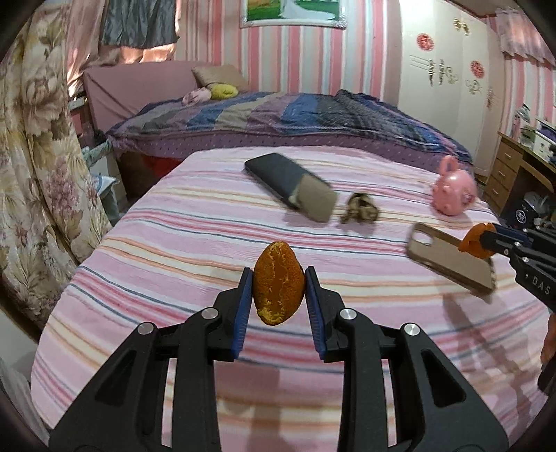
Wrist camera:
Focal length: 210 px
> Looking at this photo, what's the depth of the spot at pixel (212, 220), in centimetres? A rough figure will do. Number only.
27
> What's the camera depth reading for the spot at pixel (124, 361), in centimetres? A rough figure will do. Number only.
4
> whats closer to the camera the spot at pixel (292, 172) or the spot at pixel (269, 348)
spot at pixel (269, 348)
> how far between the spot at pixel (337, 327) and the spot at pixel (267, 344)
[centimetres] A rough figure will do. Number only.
10
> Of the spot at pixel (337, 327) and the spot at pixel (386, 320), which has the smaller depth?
spot at pixel (337, 327)
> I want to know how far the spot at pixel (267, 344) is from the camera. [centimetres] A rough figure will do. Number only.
15
